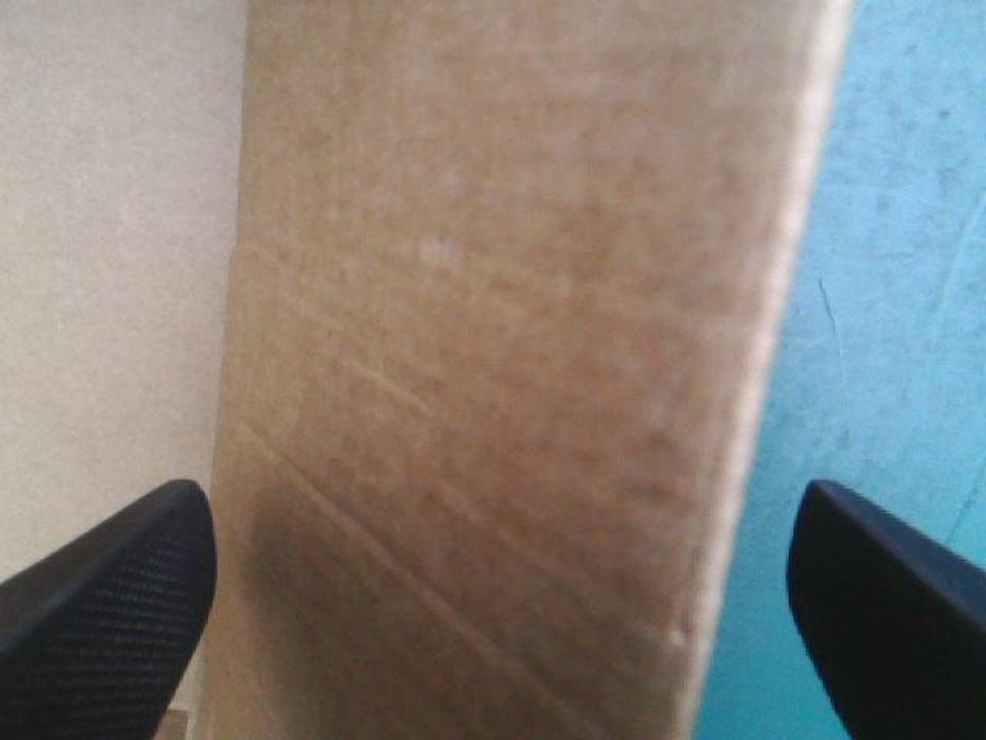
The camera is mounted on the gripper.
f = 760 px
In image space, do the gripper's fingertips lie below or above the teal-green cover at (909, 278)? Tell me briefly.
The gripper's fingertips appear below the teal-green cover at (909, 278) in the camera image.
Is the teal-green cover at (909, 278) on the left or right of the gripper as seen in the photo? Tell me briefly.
Right, I think.
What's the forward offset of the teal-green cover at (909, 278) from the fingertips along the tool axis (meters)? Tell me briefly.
It's 0.048 meters.
